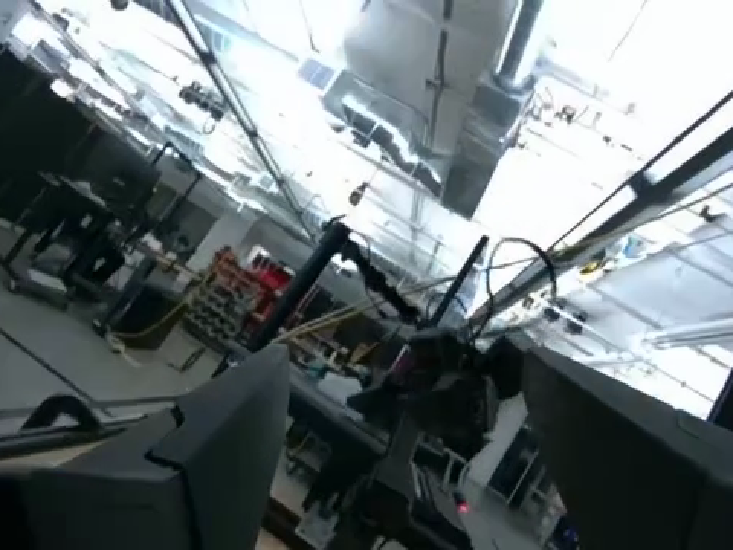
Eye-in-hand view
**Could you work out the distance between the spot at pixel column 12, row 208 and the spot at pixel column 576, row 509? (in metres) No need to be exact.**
4.70 m.

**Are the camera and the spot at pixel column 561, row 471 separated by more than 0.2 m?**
No.

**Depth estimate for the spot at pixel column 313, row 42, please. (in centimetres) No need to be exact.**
352 cm.

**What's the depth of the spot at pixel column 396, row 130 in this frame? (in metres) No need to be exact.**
3.76 m.

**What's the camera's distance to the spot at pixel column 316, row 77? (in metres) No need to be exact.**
3.66 m.

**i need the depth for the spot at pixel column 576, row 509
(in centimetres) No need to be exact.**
9 cm.

